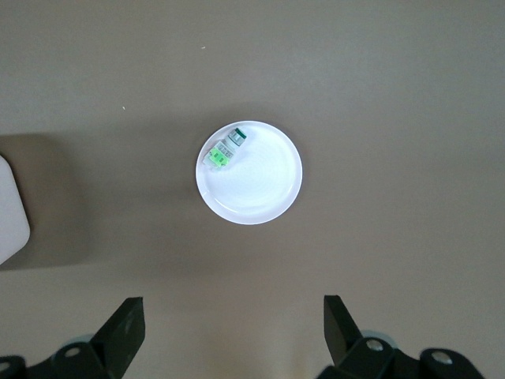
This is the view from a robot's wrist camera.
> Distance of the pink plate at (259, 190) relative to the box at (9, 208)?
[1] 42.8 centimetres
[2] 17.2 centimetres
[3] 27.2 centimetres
1
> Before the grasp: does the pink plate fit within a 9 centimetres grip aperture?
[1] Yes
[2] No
2
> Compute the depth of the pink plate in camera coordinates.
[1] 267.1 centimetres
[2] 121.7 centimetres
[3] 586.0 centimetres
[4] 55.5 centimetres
4
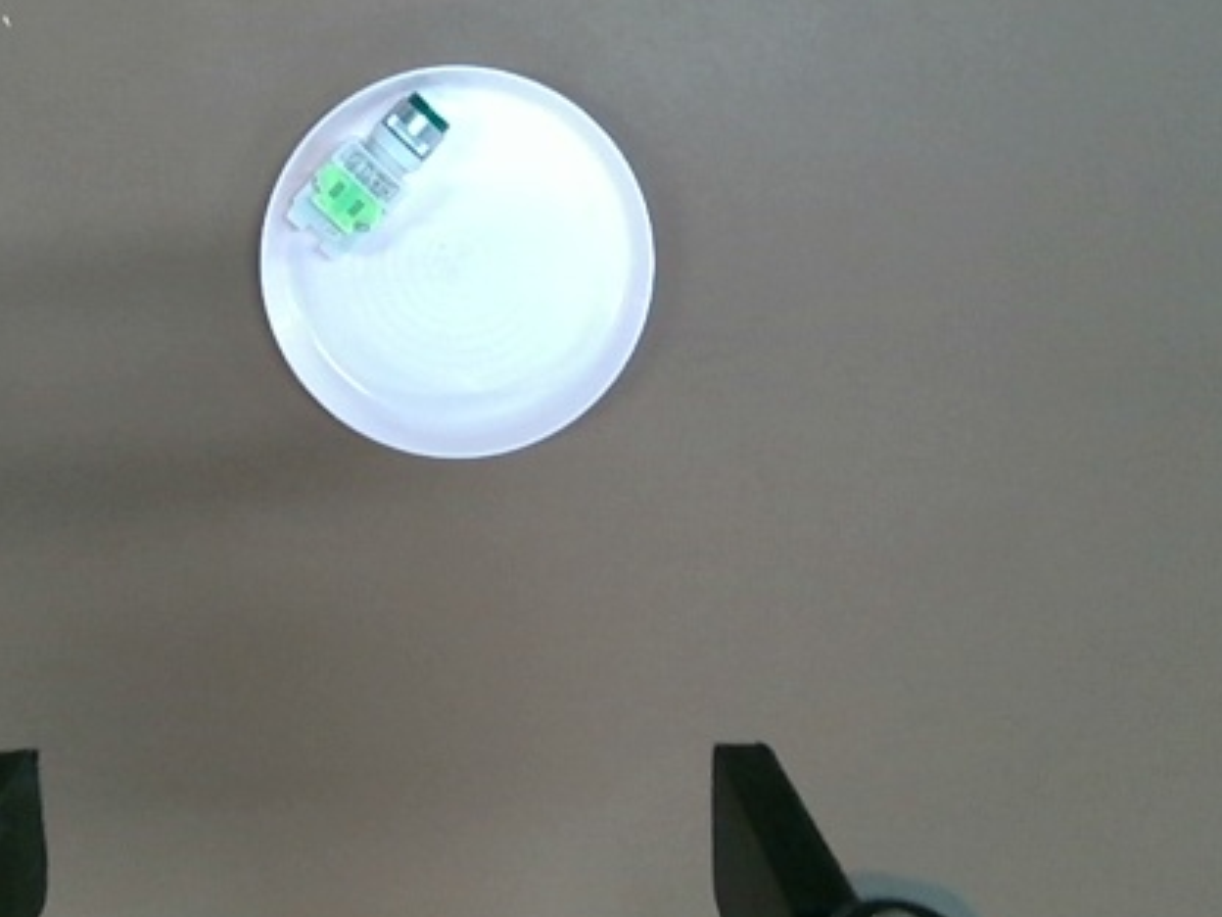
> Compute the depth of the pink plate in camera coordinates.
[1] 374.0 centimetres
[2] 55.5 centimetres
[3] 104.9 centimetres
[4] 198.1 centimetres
2
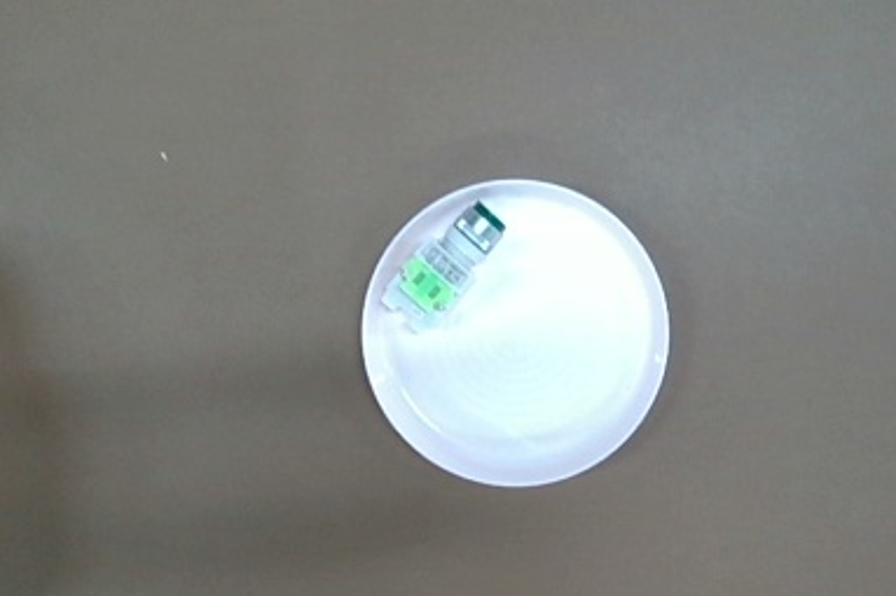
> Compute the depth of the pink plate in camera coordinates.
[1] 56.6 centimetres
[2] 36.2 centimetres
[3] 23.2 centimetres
1
